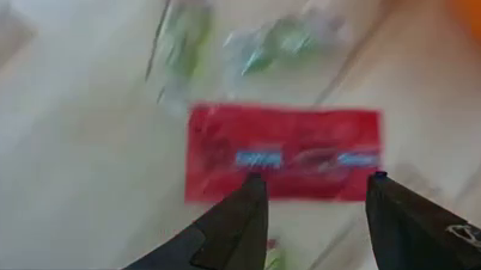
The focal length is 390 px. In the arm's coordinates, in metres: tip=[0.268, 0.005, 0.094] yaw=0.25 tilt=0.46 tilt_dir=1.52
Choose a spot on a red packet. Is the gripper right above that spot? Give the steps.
Red packet: pixel (282, 153)
Going straight down, the gripper lands at: (273, 174)
Error right in the image ≈ 0.005 m
Error up in the image ≈ 0.012 m
Image right, in the arm's axes = (cos(yaw), sin(yaw)) = (cos(0.25), sin(0.25)) = (0.969, 0.247)
Image up, in the arm's axes = (-sin(yaw), cos(yaw)) = (-0.247, 0.969)
Move = error right * image right + error up * image up = 0.005 * (0.969, 0.247) + 0.012 * (-0.247, 0.969) = (0.002, 0.013) m
Target = tip + move = (0.268, 0.005) + (0.002, 0.013) = (0.270, 0.018) m
Length of the move = sqrt(0.002^2 + 0.013^2) = 0.013 m
Lined up (within 0.02 m)? 0.013 < 0.02, so yes
